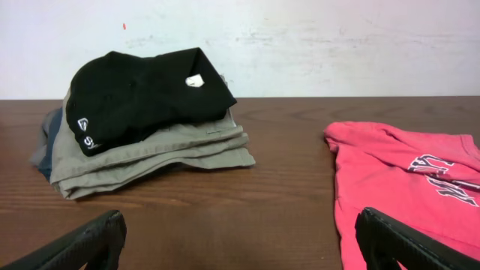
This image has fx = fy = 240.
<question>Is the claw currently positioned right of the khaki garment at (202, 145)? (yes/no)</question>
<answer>Yes</answer>
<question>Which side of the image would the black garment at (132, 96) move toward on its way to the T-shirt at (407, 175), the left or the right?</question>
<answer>right</answer>
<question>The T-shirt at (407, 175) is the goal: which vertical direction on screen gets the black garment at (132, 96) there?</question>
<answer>down</answer>
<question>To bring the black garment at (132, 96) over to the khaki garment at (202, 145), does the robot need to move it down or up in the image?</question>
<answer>down</answer>
